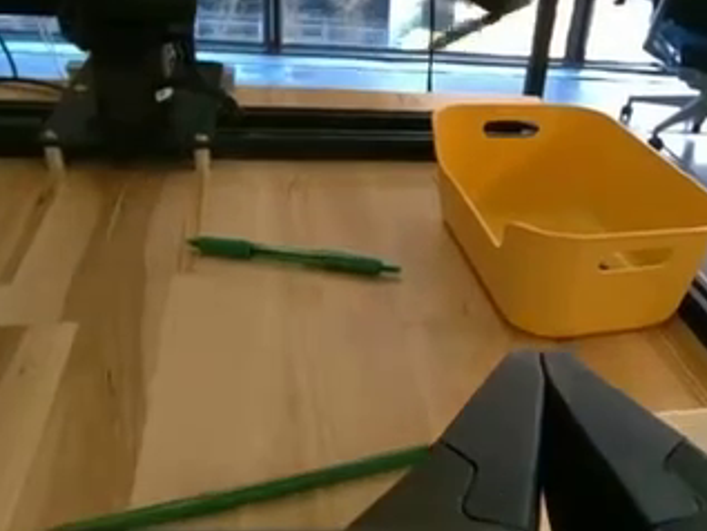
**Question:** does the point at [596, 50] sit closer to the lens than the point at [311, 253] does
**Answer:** no

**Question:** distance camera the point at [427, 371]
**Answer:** roughly 0.397 m

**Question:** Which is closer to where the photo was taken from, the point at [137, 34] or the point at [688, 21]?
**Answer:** the point at [137, 34]

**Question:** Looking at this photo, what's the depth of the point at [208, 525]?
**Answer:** roughly 0.312 m

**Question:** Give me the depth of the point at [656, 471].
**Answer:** roughly 0.064 m

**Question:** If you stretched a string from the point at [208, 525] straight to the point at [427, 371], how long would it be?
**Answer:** roughly 0.139 m

